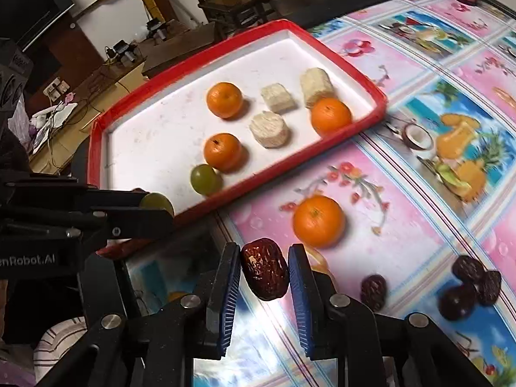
To sit in the horizontal centre of the image, should the red-rimmed white tray at pixel (x=146, y=142) move right or left? Answer: Right.
Is the wrinkled red date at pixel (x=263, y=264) less broad than 4 centimetres? Answer: Yes.
in the picture, is the wrinkled red date down or up relative to the green grape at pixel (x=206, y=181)? Answer: Down.
Quick one: is the red-rimmed white tray at pixel (x=146, y=142) farther from the lens than the wrinkled red date, or closer? Answer: Farther.
